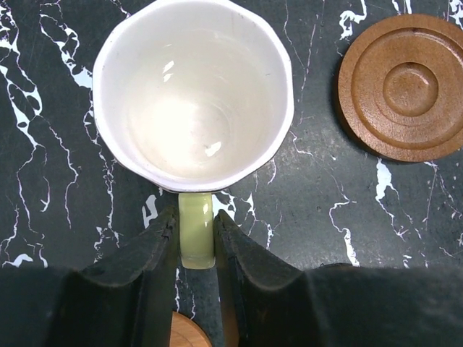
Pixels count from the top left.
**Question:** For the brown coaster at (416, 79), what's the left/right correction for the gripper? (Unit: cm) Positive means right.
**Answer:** 16.4

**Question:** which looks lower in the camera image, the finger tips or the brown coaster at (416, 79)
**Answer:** the finger tips

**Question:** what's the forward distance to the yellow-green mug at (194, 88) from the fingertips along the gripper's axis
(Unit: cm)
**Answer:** 5.6

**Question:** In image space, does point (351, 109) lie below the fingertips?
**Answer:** no

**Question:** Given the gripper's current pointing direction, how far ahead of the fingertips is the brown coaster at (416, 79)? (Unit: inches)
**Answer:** 4.8

